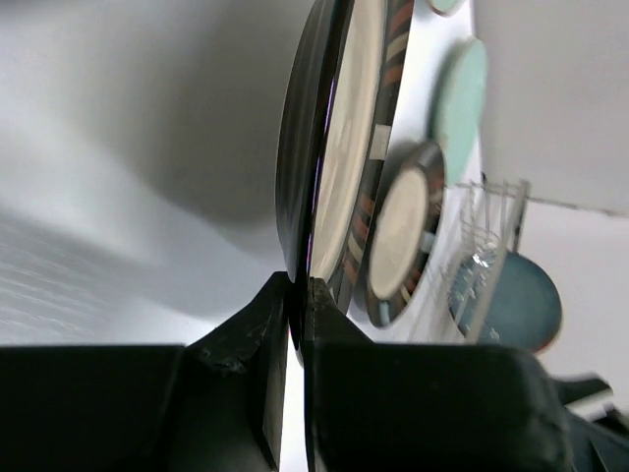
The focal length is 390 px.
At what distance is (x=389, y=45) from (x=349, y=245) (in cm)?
13.0

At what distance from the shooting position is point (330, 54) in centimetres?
10.1

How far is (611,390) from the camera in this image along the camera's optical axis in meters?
0.39

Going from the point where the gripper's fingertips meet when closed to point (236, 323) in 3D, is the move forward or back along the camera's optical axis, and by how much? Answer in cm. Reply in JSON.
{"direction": "back", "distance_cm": 5.6}

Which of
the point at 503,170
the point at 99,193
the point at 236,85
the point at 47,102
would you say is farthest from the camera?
the point at 503,170

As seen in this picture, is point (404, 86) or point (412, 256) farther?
point (412, 256)

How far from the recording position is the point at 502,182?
3.058 ft

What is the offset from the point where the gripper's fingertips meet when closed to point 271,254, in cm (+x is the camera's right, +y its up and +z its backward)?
(-2.4, 0.6, -12.1)

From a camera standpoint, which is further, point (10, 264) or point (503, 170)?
point (503, 170)

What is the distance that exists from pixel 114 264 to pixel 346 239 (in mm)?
137

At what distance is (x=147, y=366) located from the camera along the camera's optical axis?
1.29 inches

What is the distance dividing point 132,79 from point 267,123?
0.09 m

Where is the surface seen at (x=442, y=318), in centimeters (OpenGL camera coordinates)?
(26.8, -16.4, -80.5)

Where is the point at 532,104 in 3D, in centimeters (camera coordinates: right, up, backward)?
(38.4, 23.8, -67.5)

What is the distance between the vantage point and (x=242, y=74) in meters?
0.20

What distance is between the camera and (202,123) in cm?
19.2

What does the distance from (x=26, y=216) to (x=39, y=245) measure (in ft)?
0.04

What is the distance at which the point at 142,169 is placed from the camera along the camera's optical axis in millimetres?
171

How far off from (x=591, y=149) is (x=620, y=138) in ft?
0.18

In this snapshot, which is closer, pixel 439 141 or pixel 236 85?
pixel 236 85

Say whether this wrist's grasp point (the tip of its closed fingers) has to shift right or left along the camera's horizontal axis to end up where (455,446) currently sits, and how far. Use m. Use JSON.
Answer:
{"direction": "right", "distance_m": 0.017}

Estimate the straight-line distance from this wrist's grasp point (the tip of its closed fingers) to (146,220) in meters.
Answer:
0.08

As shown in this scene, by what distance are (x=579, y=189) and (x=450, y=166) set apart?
447 mm

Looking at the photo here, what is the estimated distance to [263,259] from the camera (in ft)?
0.87

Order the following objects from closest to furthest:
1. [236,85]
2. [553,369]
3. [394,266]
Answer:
[236,85] → [394,266] → [553,369]

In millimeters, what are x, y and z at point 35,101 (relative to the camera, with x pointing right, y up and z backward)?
(-96, 47, -131)

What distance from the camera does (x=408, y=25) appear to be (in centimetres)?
24.7
